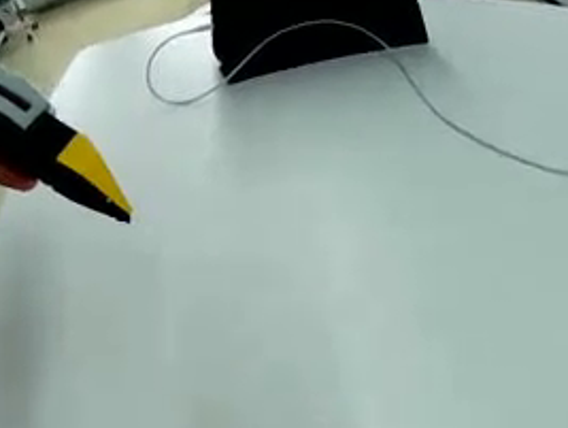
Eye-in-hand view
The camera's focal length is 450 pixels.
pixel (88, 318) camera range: 26.2 centimetres
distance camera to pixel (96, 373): 23.4 centimetres
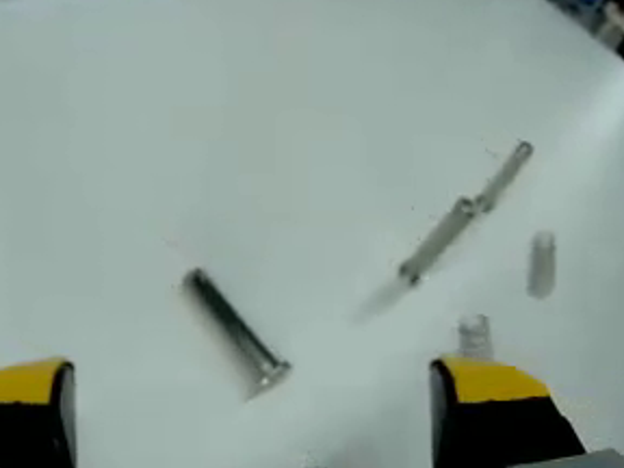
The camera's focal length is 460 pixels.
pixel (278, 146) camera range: 28.5 centimetres
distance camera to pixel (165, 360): 17.5 centimetres
